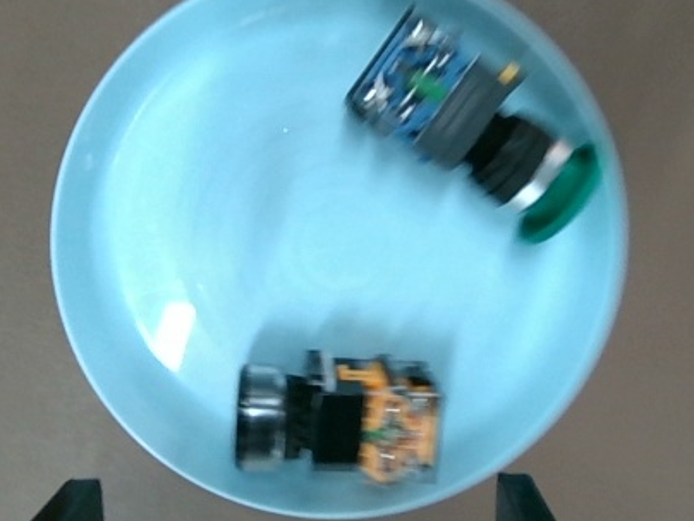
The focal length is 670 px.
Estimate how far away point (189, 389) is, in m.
0.235
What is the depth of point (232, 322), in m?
0.233
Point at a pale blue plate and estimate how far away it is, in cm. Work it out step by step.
Pixel: (234, 222)
Edges: (52, 237), (626, 237)
Size in the image = 626 − 52 = 574 px
Real size ≈ 18.3 cm
Distance = focal length × real size / size in the image = 670 × 18.3 / 574 = 21.4 cm
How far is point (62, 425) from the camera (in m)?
0.237
